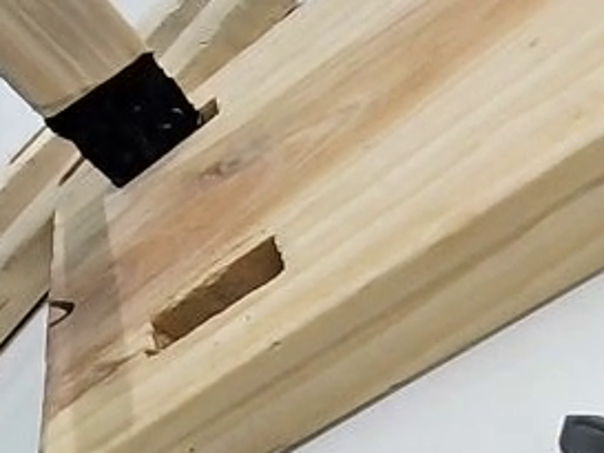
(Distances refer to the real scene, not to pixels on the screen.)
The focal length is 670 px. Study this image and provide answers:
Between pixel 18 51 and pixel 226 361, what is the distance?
0.12 metres

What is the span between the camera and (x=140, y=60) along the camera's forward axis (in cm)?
20.7

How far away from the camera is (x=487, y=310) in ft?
0.41

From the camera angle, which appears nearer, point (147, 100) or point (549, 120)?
point (549, 120)

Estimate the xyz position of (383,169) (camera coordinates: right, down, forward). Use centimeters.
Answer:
(1.6, -1.1, 14.3)

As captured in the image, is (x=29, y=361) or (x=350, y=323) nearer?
(x=350, y=323)

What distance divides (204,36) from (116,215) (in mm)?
93

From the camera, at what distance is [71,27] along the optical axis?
19.4cm

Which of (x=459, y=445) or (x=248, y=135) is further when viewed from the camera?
(x=248, y=135)

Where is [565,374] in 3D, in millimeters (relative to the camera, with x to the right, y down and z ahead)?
(44, 25, 113)

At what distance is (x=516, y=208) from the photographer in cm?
11.8

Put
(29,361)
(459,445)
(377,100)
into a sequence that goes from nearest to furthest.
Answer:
(459,445), (377,100), (29,361)

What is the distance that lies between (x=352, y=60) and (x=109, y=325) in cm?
9.2

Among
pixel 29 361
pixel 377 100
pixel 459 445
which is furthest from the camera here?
pixel 29 361

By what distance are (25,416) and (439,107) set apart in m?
0.15

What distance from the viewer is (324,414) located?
0.13 m

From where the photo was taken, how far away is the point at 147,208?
7.67 inches

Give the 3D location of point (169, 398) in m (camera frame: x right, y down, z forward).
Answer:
(-0.026, 0.033, 0.125)

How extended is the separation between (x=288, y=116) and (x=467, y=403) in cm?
9.6

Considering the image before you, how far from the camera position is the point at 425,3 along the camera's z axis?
0.19 meters

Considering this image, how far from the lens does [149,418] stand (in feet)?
0.41

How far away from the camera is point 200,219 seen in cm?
17.1

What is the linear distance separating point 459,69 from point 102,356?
0.324 feet
